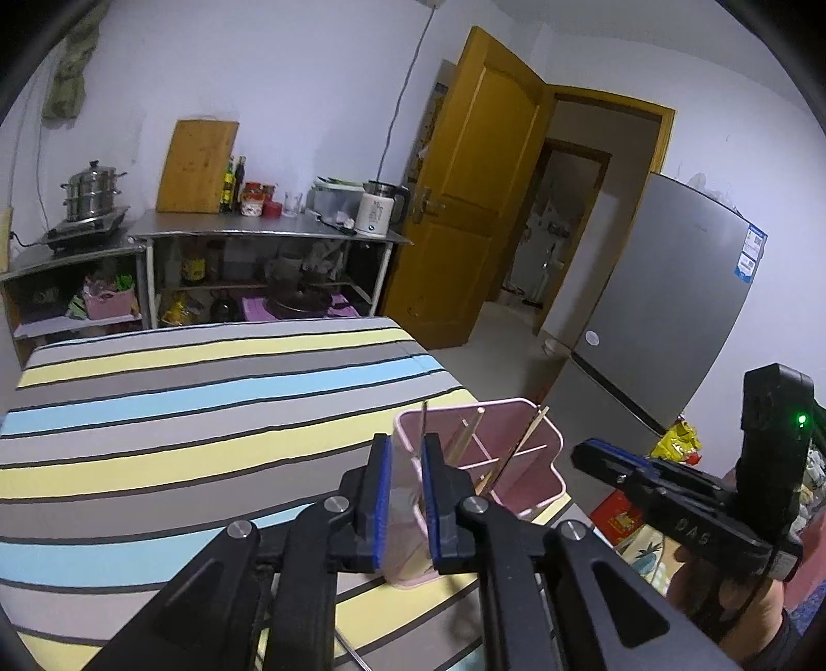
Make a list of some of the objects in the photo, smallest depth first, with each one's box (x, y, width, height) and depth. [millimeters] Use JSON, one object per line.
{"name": "chopstick", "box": [476, 406, 73, 90], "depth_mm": 234}
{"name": "chopstick", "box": [444, 407, 41, 59], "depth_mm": 265}
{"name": "pink basket", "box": [383, 399, 182, 189], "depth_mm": 278}
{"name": "wooden cutting board", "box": [156, 120, 83, 93], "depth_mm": 933}
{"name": "white electric kettle", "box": [355, 181, 56, 56], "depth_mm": 1195}
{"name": "clear plastic container", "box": [307, 179, 57, 46], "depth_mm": 1298}
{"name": "wooden door", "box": [384, 27, 170, 322], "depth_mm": 1362}

